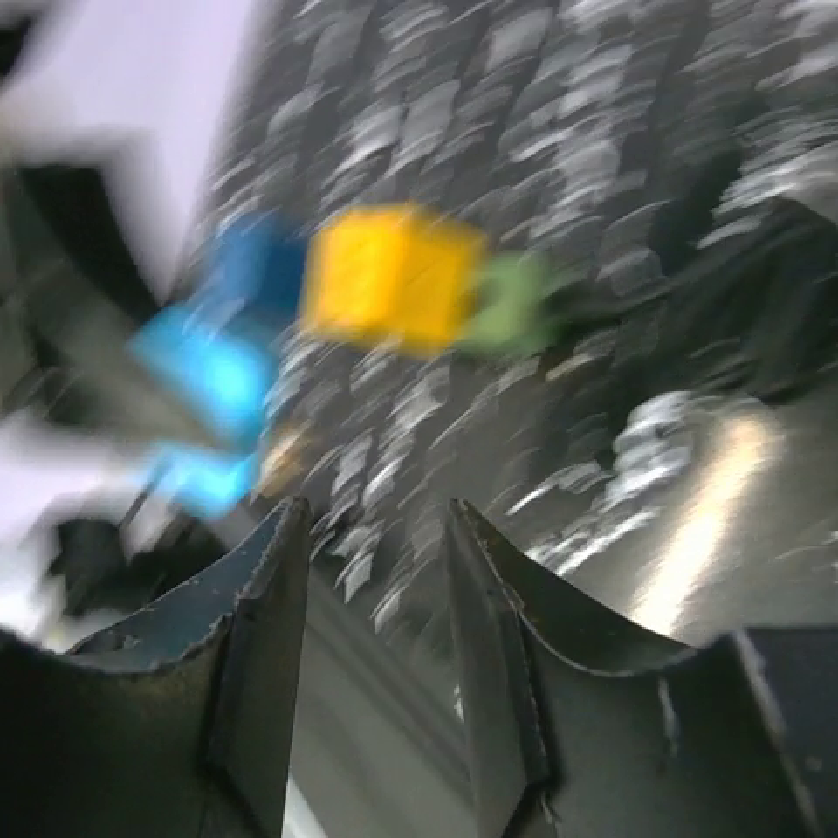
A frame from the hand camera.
### If someone said the camera shows the blue cube @ (259, 262) on the gripper's right, would you disagree or agree?
Disagree.

### Someone behind the camera is looking at the yellow cube @ (390, 269). Which way should they turn their head to see the blue cube @ (259, 262), left or right?
Left.

